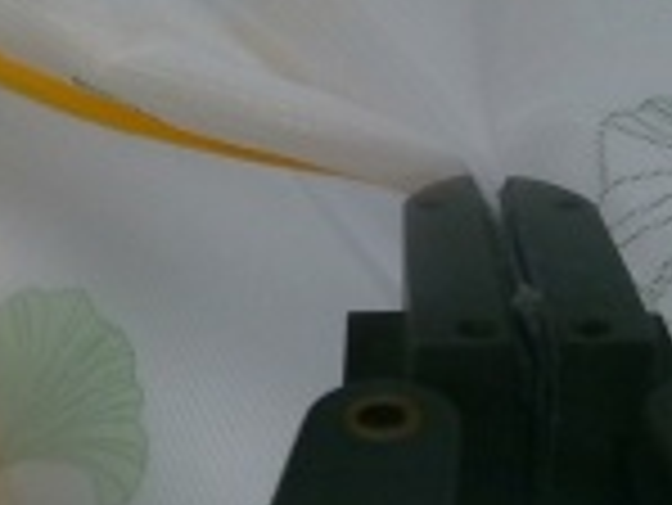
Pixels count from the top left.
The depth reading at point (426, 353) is 8.2 cm.
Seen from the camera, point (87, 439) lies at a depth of 17.4 cm.
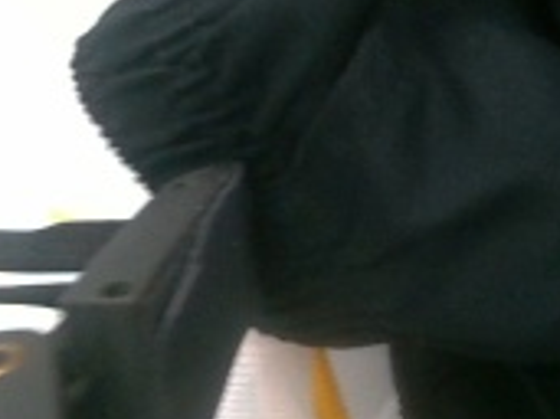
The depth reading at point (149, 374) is 7.4 cm.
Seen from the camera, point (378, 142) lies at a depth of 10.7 cm.
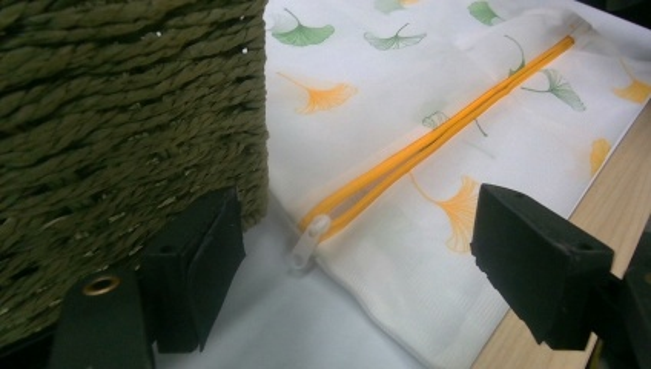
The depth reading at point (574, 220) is 22.5 cm.
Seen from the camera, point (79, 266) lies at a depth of 9.9 cm.
